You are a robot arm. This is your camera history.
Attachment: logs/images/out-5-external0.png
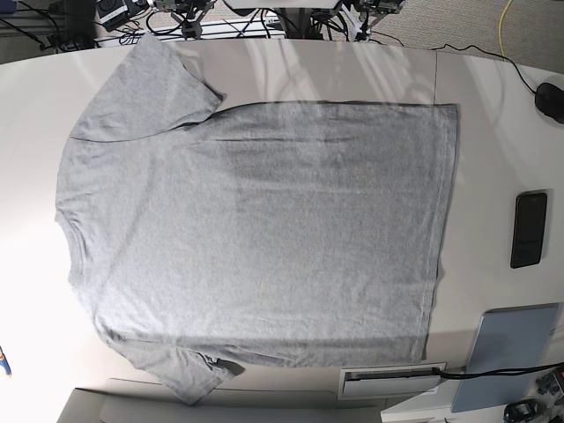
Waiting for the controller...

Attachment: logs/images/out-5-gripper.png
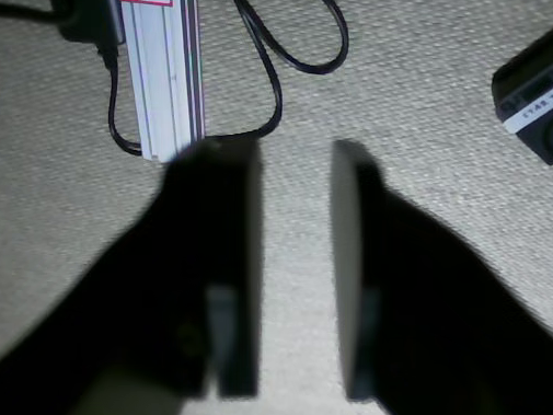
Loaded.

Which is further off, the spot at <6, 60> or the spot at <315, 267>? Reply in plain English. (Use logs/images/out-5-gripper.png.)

The farther one is the spot at <315, 267>.

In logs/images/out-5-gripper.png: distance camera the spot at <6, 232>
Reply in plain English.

Estimated at 927 millimeters.

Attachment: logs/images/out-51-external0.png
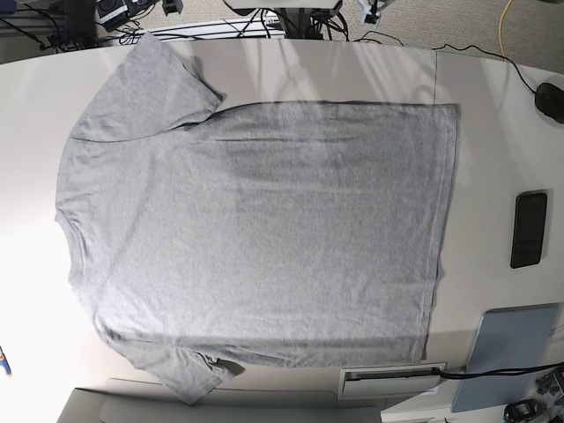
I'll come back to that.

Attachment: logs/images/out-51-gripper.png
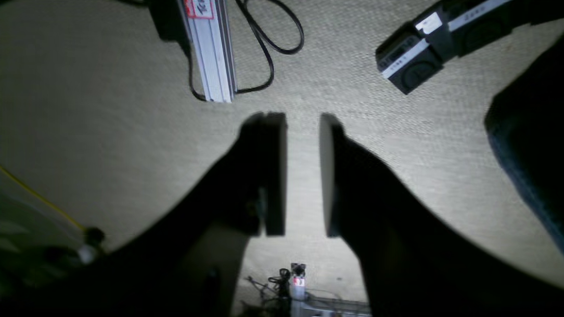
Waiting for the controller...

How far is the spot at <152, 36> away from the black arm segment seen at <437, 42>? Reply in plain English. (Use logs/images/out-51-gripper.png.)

Around 610 millimeters, point to point.

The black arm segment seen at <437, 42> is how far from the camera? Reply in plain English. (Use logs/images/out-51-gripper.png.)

Roughly 516 millimeters from the viewpoint.

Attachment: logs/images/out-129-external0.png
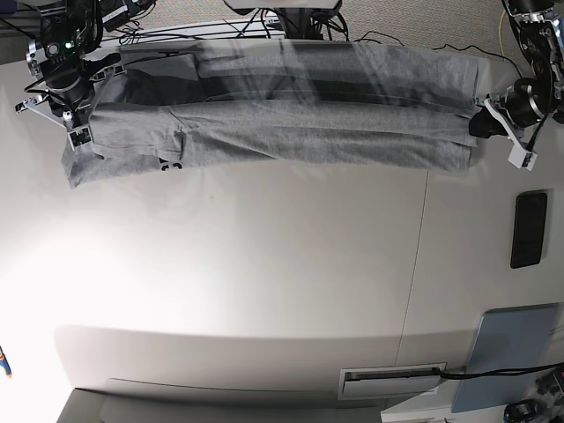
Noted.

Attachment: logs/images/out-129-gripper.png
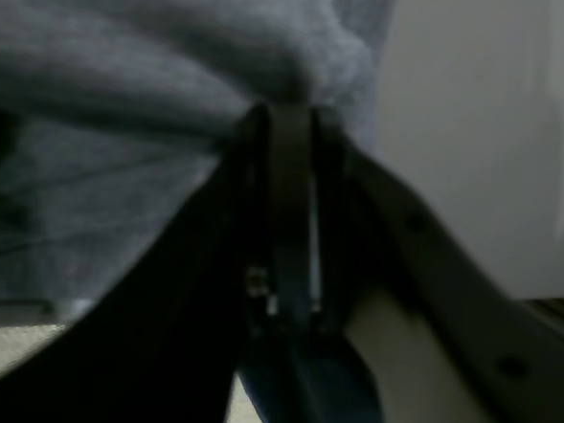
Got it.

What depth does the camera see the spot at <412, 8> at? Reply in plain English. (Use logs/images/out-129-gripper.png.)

It's roughly 213 millimeters from the lens.

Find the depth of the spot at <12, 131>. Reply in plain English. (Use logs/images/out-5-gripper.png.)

About 799 millimeters from the camera.

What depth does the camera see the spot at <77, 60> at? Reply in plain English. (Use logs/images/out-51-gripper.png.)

It's 748 millimeters away.

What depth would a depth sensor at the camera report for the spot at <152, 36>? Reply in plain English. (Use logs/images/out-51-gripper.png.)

It's about 668 millimeters away.

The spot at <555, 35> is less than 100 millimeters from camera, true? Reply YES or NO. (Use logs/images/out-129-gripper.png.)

NO

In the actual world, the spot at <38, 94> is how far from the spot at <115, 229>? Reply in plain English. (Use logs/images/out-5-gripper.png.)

That's roughly 220 millimeters.

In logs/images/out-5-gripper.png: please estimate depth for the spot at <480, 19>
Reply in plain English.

Depth: 597 millimeters.

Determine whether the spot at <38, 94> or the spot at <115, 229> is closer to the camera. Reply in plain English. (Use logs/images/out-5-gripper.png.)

The nearer one is the spot at <38, 94>.

